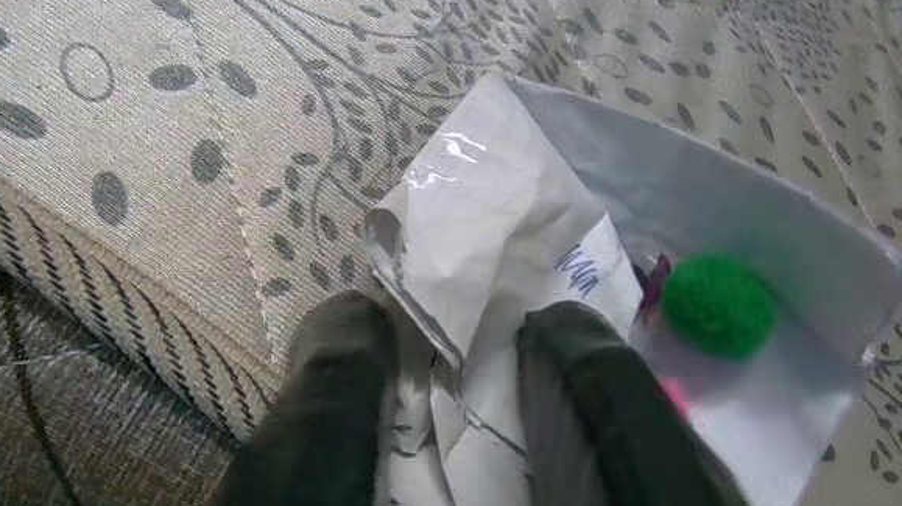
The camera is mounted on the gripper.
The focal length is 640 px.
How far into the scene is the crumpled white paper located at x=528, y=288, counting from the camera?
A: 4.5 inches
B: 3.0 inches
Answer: A
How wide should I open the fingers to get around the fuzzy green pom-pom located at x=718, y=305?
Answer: 0.7 inches.
